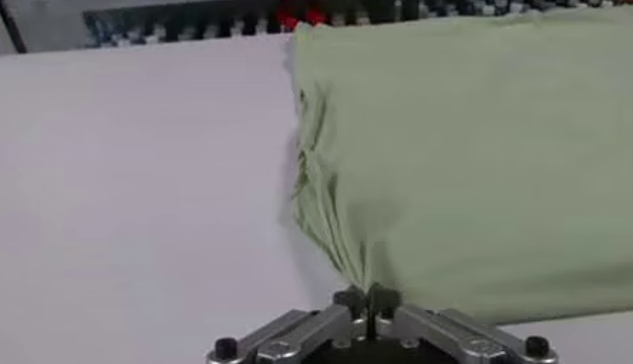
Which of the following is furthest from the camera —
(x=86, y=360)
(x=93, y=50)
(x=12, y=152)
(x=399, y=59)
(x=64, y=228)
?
(x=93, y=50)

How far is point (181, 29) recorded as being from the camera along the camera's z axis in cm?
141.1

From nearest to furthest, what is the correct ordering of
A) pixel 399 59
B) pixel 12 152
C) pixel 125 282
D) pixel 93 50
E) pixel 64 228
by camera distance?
pixel 125 282, pixel 64 228, pixel 12 152, pixel 399 59, pixel 93 50

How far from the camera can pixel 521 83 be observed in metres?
0.44

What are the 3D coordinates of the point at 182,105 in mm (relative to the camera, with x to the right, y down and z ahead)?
(-125, -71, 447)

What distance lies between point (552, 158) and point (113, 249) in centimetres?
30.8

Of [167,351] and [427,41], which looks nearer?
[167,351]

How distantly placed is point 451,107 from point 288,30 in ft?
3.20

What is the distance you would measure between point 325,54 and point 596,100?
0.885 ft

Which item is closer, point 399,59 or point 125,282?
point 125,282

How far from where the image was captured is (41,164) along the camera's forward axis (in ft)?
1.26

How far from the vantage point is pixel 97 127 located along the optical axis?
425 millimetres

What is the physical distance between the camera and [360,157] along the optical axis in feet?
1.17

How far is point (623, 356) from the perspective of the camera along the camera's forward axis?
0.704 feet

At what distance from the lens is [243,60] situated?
0.53 meters

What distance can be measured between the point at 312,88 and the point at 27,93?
0.965 feet

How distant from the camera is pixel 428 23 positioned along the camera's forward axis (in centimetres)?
56.8

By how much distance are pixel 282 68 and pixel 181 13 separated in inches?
43.13

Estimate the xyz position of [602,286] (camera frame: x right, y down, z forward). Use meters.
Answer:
(0.156, 0.057, 0.247)

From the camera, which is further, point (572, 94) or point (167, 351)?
point (572, 94)

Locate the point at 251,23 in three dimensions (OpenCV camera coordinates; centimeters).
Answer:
(-19.4, -47.2, 140.9)

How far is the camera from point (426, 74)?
0.47 metres

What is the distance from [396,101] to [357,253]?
0.20m
